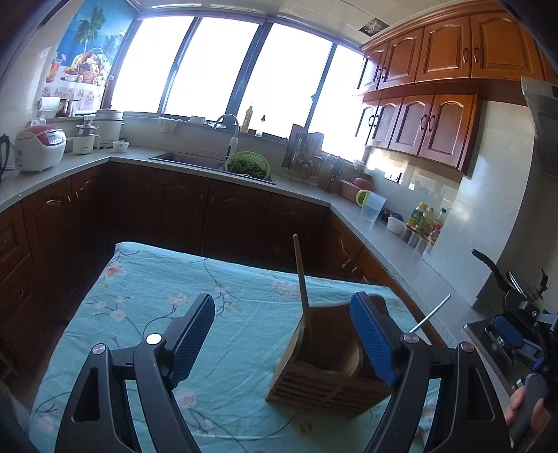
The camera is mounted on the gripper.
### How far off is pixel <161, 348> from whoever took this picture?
66 mm

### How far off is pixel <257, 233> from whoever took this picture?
1316 mm

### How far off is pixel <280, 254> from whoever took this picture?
1392 mm

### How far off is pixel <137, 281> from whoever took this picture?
321 mm

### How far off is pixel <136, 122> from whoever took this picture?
1326 mm

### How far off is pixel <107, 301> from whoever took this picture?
252 mm

